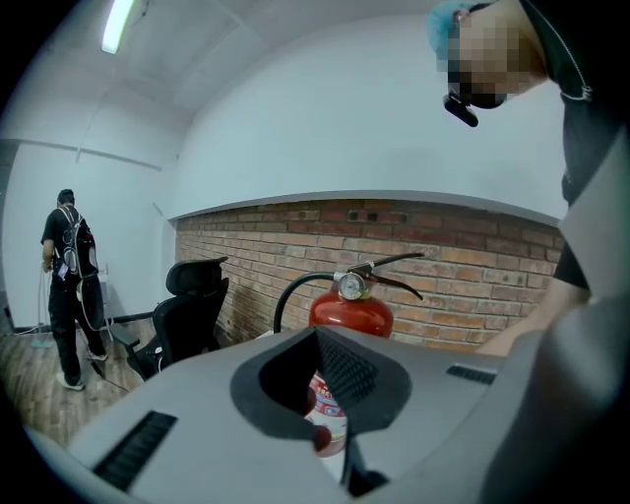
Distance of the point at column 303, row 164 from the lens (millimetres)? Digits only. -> 525
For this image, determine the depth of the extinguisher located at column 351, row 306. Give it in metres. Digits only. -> 0.192
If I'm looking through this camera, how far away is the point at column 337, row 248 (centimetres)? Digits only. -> 62.3
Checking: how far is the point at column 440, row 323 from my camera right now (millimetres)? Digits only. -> 425
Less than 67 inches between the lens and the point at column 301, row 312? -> Yes.
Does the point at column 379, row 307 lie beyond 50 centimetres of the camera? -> No.
